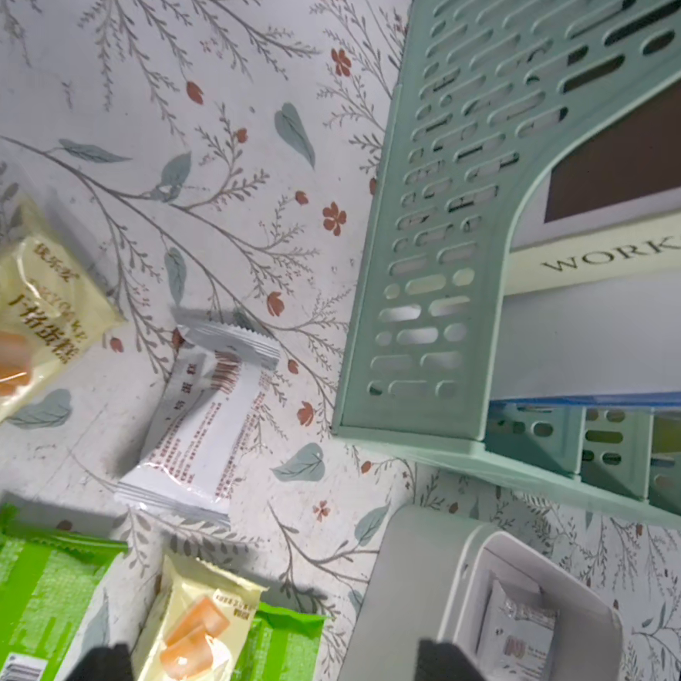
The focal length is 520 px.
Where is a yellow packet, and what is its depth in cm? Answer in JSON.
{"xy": [197, 626], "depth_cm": 21.7}
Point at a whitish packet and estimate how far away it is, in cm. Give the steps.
Position in the image: (182, 479)
Edges: (170, 511), (228, 325)
Size in pixels = sqrt((228 - 170)**2 + (511 - 325)**2) = 195 px
Real size ~ 8.0 cm
Distance = focal length * real size / size in pixels = 520 * 8.0 / 195 = 21.3 cm
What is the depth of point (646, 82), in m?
0.19
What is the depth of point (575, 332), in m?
0.23
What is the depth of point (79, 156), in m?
0.21
